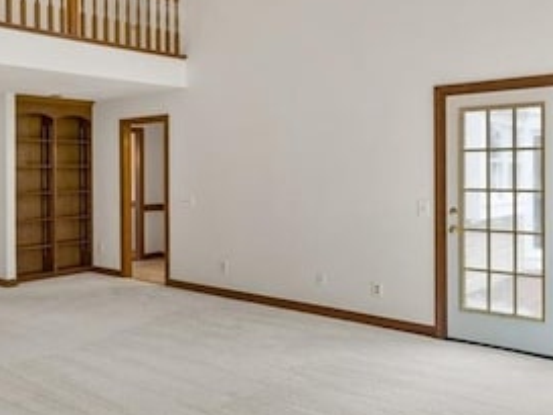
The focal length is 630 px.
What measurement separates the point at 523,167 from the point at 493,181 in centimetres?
24

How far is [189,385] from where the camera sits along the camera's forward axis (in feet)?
13.7

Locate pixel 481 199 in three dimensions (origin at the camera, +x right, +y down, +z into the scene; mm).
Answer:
(1566, -86, 5512)

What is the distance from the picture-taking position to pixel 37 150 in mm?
7714

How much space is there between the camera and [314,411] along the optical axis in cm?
390

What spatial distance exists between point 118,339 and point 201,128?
2.81 meters

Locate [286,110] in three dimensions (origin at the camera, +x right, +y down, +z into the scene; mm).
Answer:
(69, -986, 6443)

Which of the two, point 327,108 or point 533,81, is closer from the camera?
point 533,81

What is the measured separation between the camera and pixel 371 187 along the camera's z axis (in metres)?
5.97

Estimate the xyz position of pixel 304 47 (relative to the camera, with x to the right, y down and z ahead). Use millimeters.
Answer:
(247, -1577, 6279)

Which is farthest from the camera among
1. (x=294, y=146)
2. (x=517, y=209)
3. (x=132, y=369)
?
(x=294, y=146)

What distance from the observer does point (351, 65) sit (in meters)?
6.02

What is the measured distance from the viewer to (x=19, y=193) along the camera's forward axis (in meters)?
7.45

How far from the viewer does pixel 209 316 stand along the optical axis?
6092 mm

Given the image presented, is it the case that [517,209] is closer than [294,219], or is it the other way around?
[517,209]

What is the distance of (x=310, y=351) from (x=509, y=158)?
215 centimetres

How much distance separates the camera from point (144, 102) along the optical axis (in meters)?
7.57

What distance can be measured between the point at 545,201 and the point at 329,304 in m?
2.05

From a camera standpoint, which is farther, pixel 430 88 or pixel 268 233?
pixel 268 233

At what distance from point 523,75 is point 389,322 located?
7.57 ft

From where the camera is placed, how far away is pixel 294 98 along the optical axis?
6.38 meters

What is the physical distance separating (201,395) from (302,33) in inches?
147

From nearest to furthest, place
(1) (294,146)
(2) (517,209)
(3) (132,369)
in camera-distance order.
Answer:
(3) (132,369), (2) (517,209), (1) (294,146)
